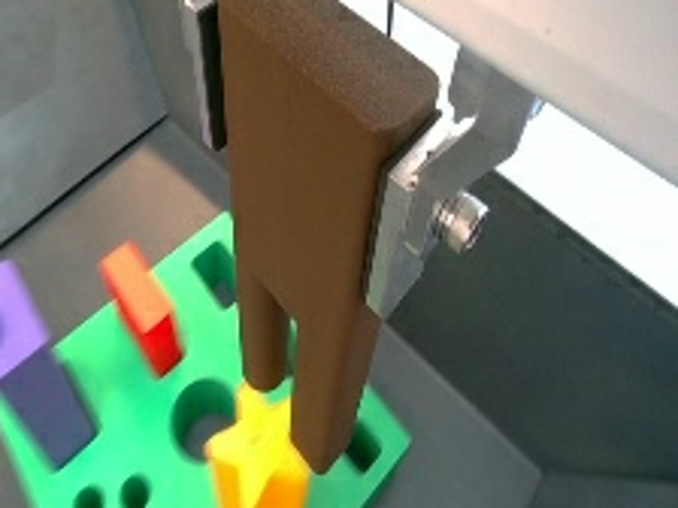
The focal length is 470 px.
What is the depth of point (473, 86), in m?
0.09
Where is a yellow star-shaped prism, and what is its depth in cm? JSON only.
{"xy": [261, 482], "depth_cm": 23.8}
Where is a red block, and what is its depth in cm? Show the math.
Pixel: (143, 303)
Edges: (126, 319), (165, 296)
Span in the image = sqrt((165 - 126)^2 + (319 - 296)^2) = 45 px
Physical span ≈ 3.2 cm
Distance from the camera = focal length * physical span / span in the image = 470 * 3.2 / 45 = 33.4 cm
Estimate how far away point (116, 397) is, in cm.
36.3
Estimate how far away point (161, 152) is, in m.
0.55
